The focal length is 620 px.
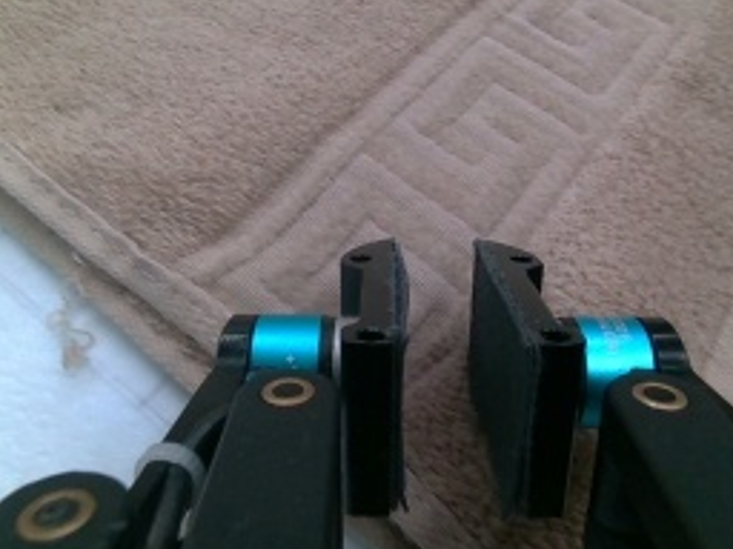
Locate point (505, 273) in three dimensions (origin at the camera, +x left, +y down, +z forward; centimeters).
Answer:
(-2.0, 0.0, 8.8)

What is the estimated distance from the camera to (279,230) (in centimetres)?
12.6

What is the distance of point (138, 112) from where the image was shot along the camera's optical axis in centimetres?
13.9

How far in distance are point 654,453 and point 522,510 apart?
23 mm

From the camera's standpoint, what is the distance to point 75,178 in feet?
0.427

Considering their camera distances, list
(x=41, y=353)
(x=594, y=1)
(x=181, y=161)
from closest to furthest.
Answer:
(x=41, y=353) → (x=181, y=161) → (x=594, y=1)

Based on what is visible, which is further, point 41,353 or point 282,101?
point 282,101

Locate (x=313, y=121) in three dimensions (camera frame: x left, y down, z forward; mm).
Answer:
(12, -35, 141)

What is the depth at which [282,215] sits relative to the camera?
0.128m

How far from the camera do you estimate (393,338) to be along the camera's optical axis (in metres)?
0.074

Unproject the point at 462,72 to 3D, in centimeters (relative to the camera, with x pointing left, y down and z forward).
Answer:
(-2.3, -4.9, 14.9)

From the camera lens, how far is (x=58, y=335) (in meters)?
0.114

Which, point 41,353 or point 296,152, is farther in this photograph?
point 296,152

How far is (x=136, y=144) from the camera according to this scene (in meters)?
0.135

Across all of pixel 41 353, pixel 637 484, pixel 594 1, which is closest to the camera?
pixel 637 484

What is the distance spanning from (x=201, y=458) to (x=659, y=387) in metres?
0.052

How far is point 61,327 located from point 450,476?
7.5 cm

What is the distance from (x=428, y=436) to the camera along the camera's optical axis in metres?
0.103

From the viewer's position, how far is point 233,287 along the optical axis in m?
0.119

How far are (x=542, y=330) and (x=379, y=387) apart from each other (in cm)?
2.1

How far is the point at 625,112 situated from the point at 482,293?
8.2 cm

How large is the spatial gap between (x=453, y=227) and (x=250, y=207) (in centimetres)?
4.2

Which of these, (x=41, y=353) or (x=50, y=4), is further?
(x=50, y=4)
